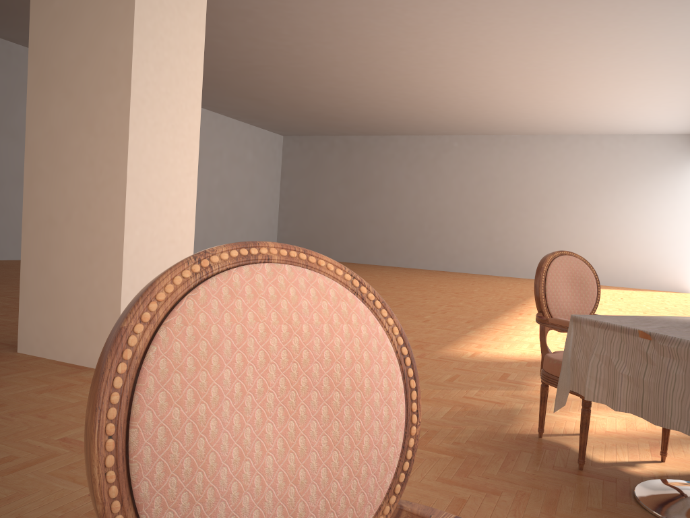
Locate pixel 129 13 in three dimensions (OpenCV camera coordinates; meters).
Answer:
(-1.28, -1.50, 3.53)

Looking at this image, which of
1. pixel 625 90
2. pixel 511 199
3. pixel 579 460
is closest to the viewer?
pixel 579 460

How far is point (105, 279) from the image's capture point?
12.0ft

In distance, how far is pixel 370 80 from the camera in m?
11.9

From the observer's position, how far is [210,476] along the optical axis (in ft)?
1.92

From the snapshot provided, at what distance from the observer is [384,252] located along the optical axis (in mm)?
18502

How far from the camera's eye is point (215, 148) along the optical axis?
1666cm

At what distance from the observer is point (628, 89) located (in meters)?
11.3

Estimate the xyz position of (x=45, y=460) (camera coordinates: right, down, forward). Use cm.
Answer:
(-115, 74, 229)

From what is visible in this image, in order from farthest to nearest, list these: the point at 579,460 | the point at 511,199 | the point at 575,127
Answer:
the point at 511,199 > the point at 575,127 > the point at 579,460

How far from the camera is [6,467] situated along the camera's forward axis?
2.21 metres

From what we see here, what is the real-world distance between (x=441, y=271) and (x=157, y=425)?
17195 mm

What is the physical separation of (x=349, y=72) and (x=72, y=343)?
8911 millimetres

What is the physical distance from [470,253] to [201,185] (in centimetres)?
785

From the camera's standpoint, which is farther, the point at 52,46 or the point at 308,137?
the point at 308,137

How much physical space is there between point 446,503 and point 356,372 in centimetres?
168

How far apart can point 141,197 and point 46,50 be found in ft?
3.83

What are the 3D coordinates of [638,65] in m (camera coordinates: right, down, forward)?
(4.82, -3.29, 9.82)

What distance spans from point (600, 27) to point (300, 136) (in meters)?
12.4

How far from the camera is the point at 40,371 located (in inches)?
140

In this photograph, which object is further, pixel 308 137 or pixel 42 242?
pixel 308 137

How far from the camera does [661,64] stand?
9.67 meters

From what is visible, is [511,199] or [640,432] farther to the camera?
[511,199]
